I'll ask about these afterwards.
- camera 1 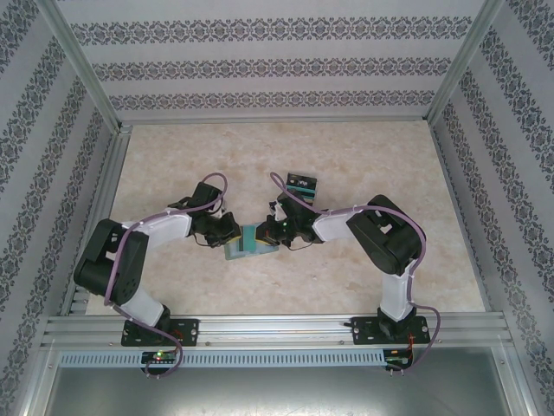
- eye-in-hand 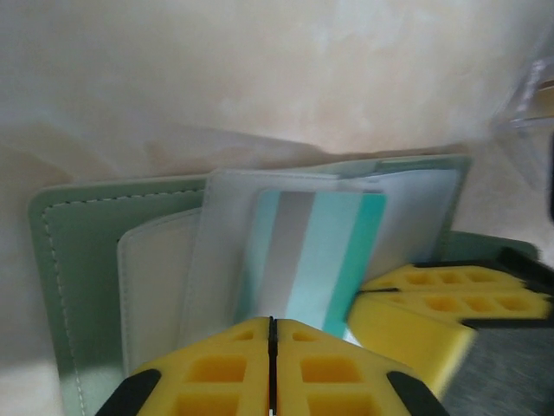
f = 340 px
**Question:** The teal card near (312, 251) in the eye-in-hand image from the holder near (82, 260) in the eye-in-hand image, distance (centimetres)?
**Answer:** Between the teal card near (312, 251) in the eye-in-hand image and the holder near (82, 260) in the eye-in-hand image, the distance is 6.4 cm.

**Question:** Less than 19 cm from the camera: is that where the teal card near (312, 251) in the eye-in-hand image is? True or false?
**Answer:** true

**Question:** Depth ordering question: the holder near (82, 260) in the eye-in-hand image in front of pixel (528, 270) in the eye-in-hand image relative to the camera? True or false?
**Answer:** true

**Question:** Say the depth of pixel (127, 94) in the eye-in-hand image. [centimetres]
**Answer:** The distance from the camera to pixel (127, 94) in the eye-in-hand image is 7.0 cm.

